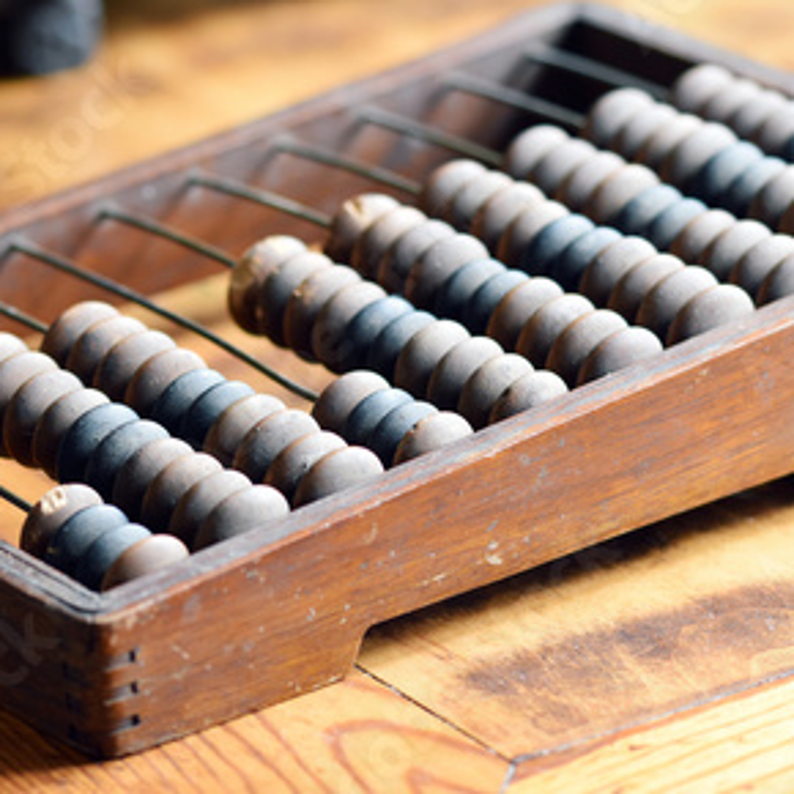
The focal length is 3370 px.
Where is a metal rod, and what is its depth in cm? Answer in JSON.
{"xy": [162, 313], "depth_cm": 81.2}
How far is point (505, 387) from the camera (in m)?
0.760
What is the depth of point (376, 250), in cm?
83.6
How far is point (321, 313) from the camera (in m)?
0.809
